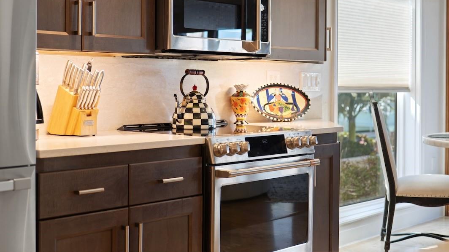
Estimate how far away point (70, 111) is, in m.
3.491
